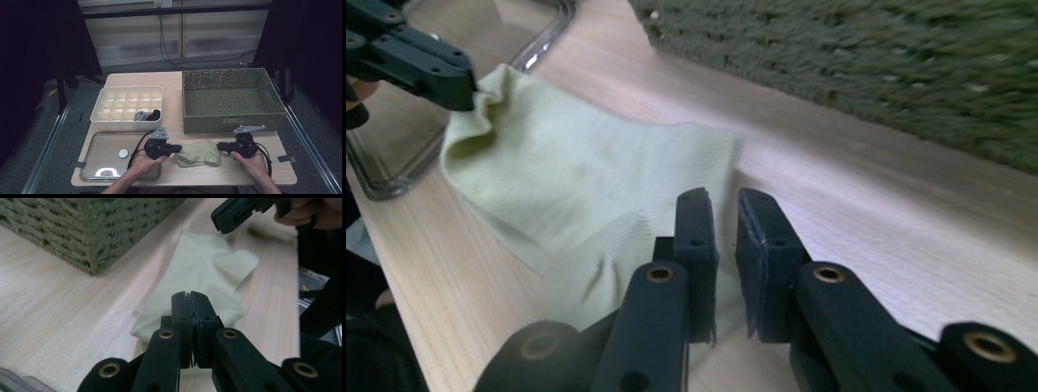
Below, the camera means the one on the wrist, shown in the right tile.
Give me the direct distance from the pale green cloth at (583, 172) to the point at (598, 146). 0.015 metres.
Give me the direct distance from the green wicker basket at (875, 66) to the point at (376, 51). 0.203 metres.
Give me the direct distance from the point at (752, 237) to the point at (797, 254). 0.011 metres.
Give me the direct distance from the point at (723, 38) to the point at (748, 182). 0.067 metres.
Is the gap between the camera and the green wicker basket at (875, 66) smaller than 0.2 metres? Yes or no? Yes.
